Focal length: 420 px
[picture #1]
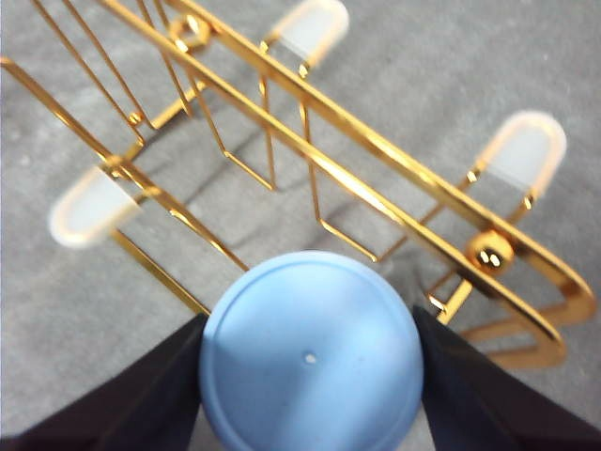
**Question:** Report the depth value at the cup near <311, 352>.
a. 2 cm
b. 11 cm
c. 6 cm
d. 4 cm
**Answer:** b

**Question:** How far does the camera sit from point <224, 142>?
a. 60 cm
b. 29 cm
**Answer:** b

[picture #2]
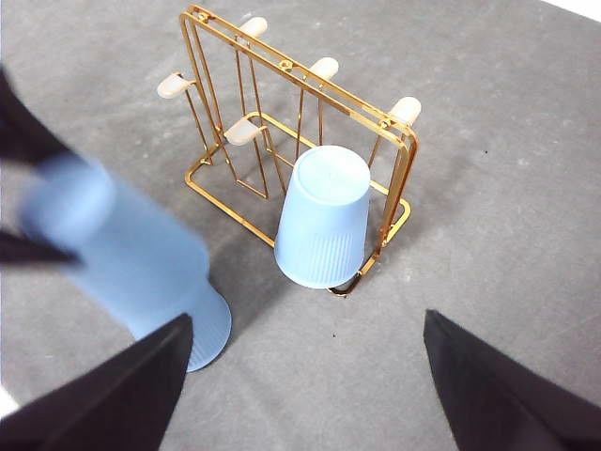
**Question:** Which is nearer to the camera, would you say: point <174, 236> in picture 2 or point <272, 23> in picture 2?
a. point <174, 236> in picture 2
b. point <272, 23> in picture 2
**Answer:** a

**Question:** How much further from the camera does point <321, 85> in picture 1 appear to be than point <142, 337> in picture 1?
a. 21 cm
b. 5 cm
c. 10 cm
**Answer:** b

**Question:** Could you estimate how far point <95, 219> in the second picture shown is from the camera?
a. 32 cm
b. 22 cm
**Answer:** b

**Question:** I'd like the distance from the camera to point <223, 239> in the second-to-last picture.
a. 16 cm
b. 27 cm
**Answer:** b

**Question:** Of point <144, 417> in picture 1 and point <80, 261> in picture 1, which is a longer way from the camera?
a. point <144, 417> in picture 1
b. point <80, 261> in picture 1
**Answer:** b

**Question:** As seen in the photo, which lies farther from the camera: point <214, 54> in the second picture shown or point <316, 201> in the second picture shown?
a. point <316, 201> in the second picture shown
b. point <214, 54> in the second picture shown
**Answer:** b

